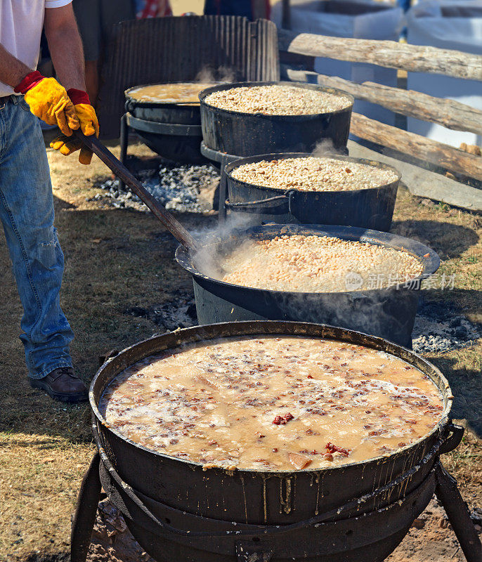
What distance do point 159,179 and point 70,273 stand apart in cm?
343

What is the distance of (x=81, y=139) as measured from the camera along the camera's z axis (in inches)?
158

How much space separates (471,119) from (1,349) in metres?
6.40

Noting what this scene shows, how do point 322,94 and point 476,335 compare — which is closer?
point 476,335

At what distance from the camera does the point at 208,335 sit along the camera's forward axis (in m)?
3.27

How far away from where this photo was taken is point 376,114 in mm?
10945

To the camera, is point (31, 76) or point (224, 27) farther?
point (224, 27)

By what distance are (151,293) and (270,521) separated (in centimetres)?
428

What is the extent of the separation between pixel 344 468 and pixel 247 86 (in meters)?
6.43

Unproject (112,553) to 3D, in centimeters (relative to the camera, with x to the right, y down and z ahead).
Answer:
(-67, 142, 330)

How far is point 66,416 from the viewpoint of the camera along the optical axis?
14.6ft

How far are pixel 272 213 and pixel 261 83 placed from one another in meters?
3.10

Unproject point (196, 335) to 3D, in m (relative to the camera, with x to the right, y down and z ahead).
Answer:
(-0.23, 0.28, 3.23)

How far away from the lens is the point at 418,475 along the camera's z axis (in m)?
2.42

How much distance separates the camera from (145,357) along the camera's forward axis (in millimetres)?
3100

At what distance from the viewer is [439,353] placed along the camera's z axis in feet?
16.9

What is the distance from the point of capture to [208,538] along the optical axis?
7.49 ft

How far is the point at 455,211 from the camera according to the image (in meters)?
8.38

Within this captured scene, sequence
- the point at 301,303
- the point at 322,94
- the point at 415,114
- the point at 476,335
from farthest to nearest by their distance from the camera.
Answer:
1. the point at 415,114
2. the point at 322,94
3. the point at 476,335
4. the point at 301,303

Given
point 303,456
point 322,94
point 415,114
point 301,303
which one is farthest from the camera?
point 415,114

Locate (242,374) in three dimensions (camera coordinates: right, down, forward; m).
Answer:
(0.01, 0.44, 2.97)

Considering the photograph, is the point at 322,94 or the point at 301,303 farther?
the point at 322,94

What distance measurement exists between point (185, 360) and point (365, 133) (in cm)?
730
